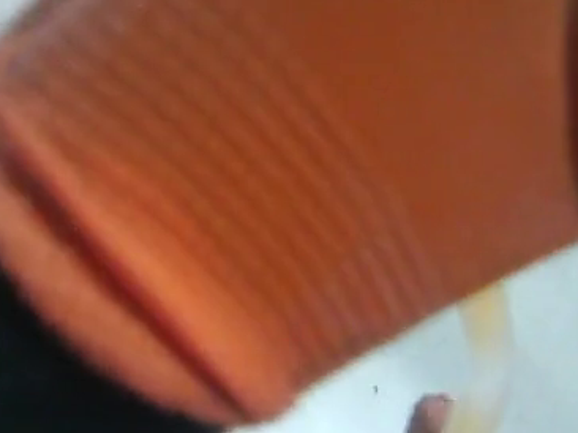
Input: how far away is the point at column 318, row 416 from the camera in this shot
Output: 0.335 m
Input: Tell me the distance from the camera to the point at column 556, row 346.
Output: 0.429 m
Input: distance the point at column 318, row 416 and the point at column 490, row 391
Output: 0.106 m
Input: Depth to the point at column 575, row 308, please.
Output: 0.446 m
